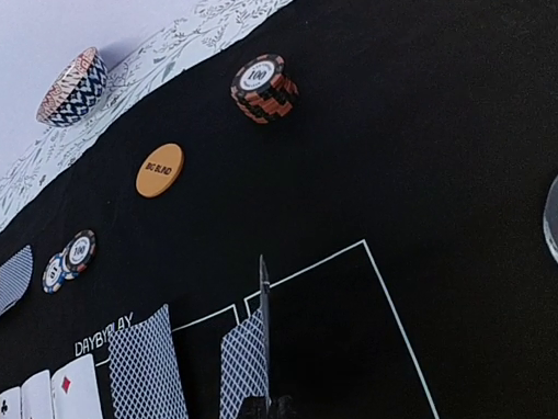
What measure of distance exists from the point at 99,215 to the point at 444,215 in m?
0.272

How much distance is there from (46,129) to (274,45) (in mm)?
436

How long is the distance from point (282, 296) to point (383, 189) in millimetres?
74

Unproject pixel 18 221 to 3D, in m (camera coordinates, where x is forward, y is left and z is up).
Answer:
(0.402, 0.337, -0.013)

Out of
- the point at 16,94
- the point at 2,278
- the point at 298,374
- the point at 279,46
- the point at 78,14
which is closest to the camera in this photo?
the point at 298,374

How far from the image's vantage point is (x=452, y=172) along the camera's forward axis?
17.0 centimetres

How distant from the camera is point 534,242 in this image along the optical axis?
0.136 m

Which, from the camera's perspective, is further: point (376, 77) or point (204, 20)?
point (204, 20)

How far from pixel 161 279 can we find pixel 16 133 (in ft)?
1.581

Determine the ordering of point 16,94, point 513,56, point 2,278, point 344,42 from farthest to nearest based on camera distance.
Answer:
point 16,94, point 2,278, point 344,42, point 513,56

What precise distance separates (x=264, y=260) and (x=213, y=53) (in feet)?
0.778

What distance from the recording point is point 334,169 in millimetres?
205

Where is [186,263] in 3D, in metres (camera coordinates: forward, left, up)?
(0.225, 0.057, -0.034)

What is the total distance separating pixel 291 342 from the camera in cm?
17.0

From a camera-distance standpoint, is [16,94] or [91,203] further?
[16,94]

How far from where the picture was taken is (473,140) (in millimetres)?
172

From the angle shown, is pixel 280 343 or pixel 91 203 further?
pixel 91 203

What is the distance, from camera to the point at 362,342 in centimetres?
15.4

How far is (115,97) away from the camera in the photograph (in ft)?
1.363

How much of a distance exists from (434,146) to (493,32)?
0.329ft

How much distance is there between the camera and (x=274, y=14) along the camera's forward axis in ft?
1.034

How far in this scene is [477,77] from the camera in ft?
0.612

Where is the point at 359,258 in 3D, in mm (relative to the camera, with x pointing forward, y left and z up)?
(174, -38, -23)
